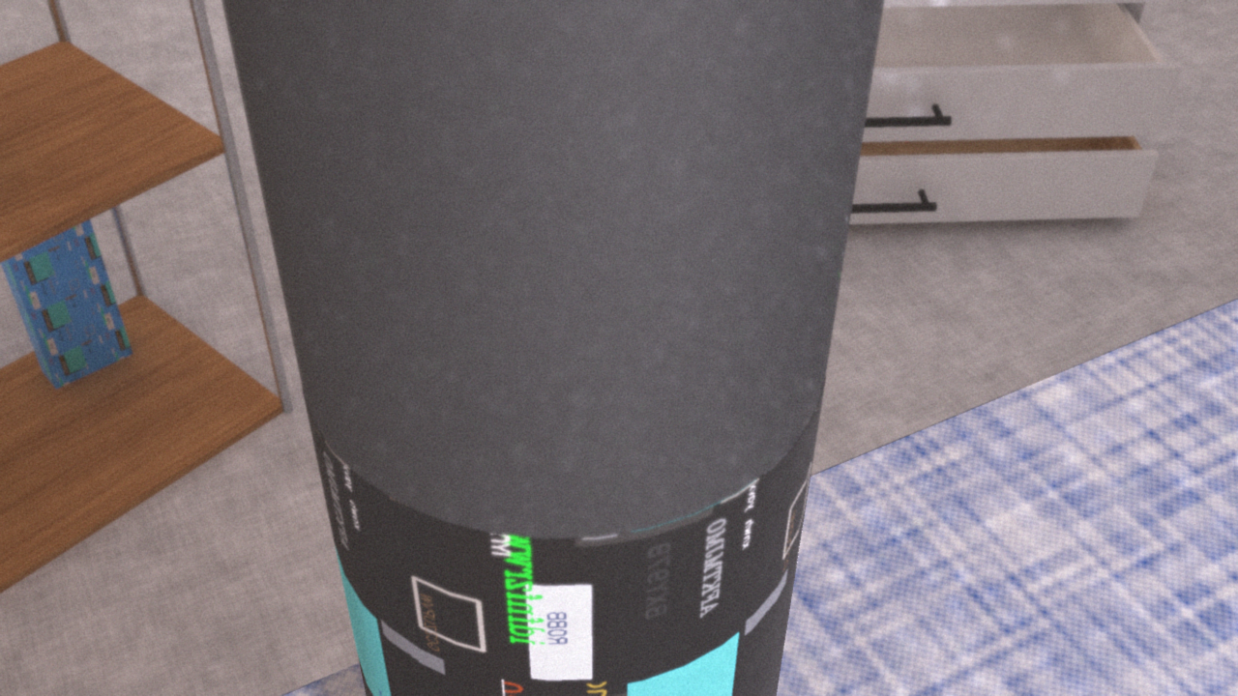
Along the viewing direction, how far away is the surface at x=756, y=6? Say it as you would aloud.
One hundred forty-three millimetres
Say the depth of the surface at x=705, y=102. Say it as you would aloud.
One hundred forty-seven millimetres
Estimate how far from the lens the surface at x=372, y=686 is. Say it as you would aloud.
Two hundred fifty-one millimetres
